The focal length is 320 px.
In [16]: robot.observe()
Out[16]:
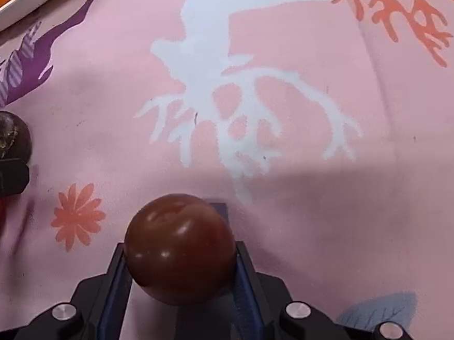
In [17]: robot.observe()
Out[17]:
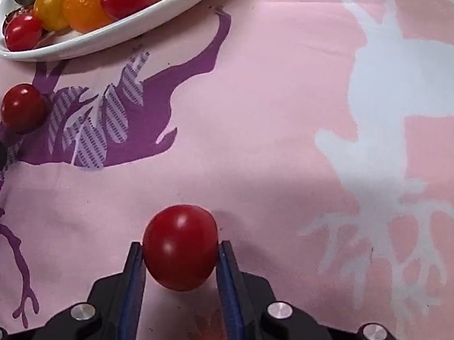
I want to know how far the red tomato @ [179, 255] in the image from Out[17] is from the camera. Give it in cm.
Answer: 11 cm.
